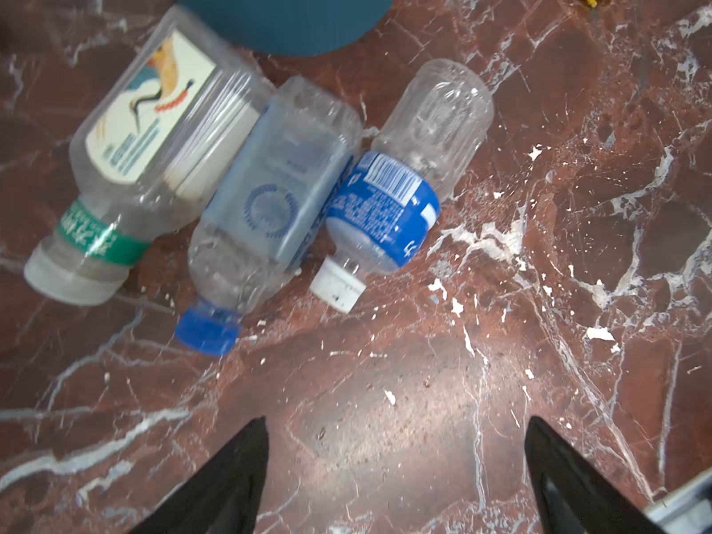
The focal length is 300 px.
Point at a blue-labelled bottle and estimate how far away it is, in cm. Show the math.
Position in the image: (385, 206)
Endpoints: (328, 303), (469, 69)
Size in the image = sqrt((469 - 328)**2 + (303 - 69)**2) = 273 px
True size ~ 15.9 cm
Distance from the camera = focal length * true size / size in the image = 300 * 15.9 / 273 = 17.5 cm
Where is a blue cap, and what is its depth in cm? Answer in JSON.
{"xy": [207, 332], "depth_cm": 17.2}
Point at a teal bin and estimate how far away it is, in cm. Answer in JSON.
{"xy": [272, 26], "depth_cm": 19.7}
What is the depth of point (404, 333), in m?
0.234
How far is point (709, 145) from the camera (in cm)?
29.1
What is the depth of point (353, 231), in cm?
17.1
